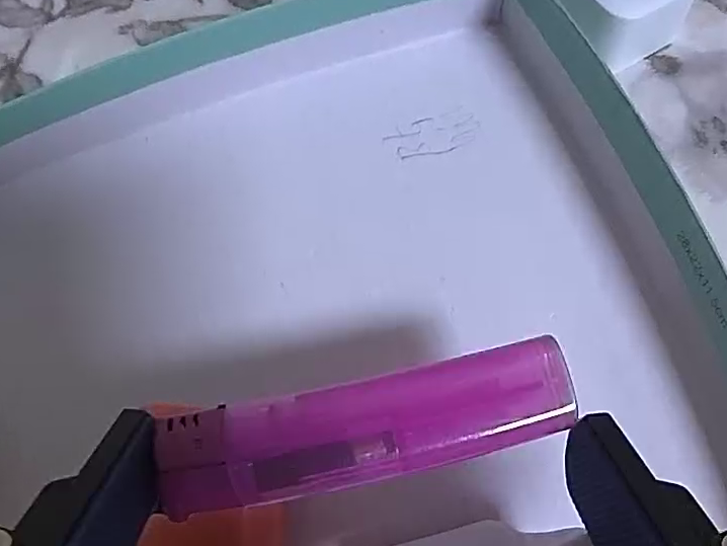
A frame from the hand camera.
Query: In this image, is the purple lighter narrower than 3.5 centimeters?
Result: yep
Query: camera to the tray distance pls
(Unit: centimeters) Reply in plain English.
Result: The z-distance from the camera to the tray is 18.1 centimeters.
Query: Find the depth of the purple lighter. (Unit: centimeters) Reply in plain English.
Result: The range from the camera to the purple lighter is 10.9 centimeters.
